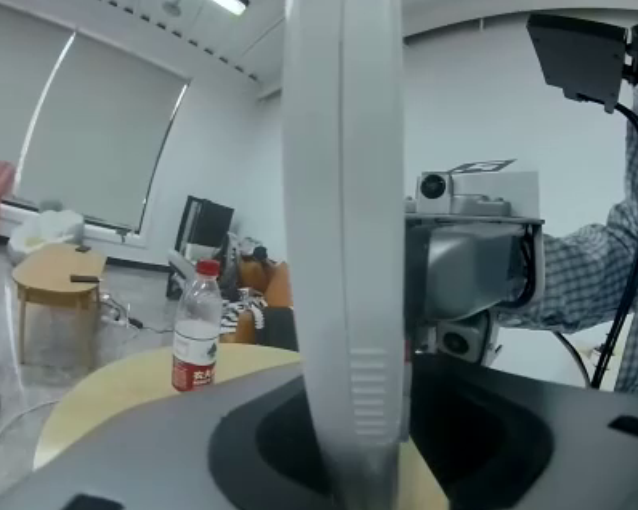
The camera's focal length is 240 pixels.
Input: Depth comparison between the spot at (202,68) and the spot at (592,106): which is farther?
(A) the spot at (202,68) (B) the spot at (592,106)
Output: A
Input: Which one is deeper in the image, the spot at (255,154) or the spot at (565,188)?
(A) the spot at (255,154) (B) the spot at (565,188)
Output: A
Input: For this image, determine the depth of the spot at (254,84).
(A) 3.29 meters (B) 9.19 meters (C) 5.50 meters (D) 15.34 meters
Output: A
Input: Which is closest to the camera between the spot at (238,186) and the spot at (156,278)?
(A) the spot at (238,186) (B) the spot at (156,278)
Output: B
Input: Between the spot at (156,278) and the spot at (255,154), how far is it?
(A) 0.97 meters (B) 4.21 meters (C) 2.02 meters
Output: C
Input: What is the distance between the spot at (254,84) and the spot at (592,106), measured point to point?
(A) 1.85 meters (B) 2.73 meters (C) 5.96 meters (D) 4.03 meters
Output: D
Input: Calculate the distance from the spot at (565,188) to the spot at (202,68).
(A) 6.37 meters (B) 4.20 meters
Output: B
